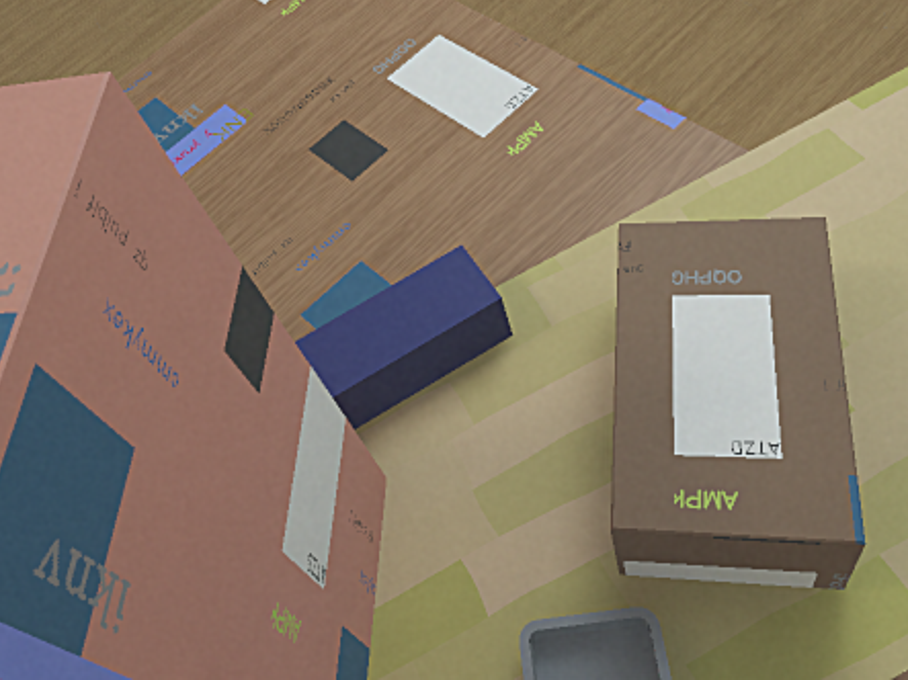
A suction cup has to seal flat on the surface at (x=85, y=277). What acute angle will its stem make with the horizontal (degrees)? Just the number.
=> 0
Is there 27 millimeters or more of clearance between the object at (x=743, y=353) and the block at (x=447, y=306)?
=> yes
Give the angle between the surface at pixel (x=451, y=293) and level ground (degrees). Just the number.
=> 0
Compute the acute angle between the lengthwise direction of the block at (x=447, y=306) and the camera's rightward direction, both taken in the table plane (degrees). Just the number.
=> 29
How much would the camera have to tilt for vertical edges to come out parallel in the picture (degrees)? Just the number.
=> 57
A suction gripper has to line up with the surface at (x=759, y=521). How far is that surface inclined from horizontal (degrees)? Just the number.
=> 0
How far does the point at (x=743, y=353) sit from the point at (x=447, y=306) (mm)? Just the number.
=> 126
